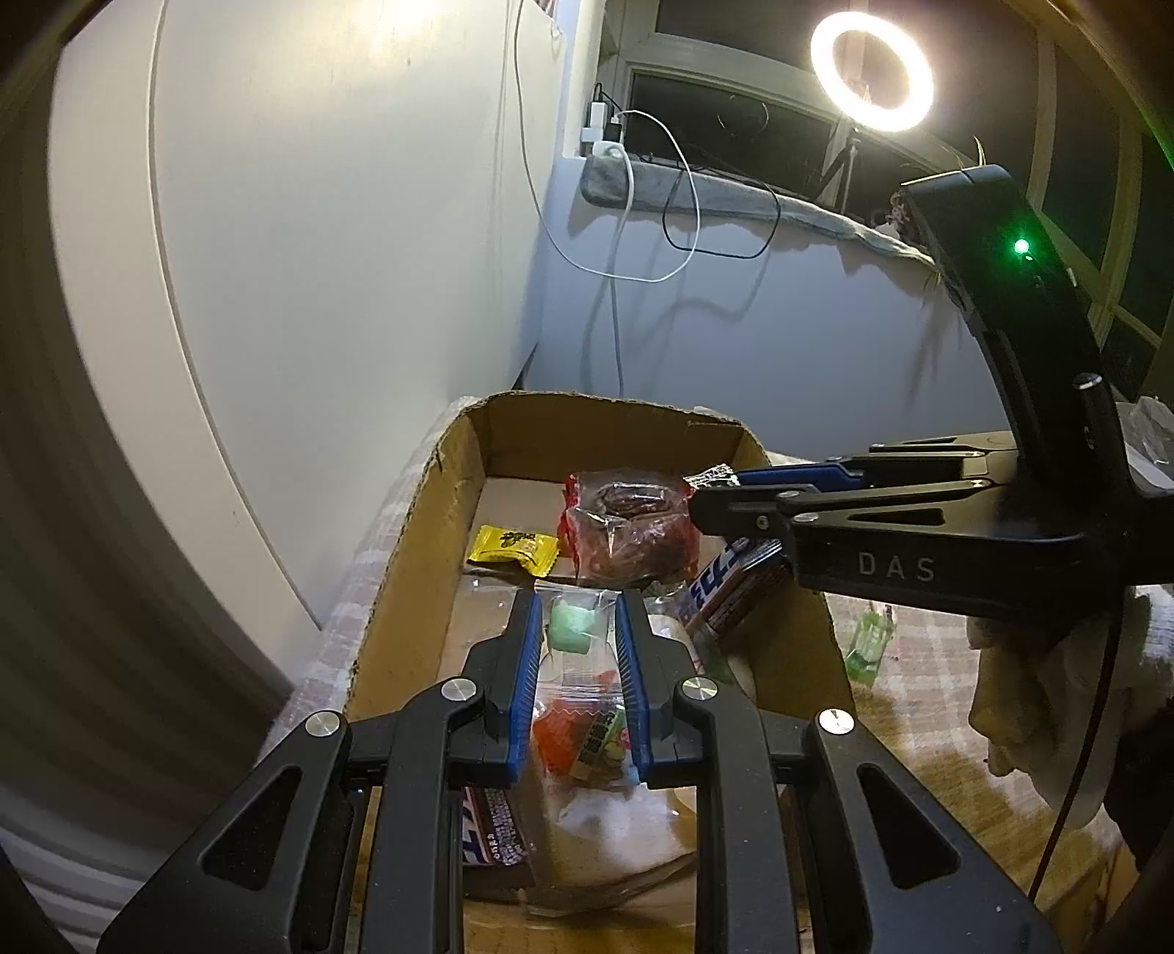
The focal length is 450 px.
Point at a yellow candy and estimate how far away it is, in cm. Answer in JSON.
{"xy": [513, 549], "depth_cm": 22.7}
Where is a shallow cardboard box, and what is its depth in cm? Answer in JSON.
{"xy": [412, 587], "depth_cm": 17.2}
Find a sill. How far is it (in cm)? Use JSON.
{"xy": [646, 190], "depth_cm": 54.7}
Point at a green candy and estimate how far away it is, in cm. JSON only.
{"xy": [574, 629], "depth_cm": 12.2}
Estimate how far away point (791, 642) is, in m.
0.18
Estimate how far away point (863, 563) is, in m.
0.08
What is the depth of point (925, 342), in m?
0.60
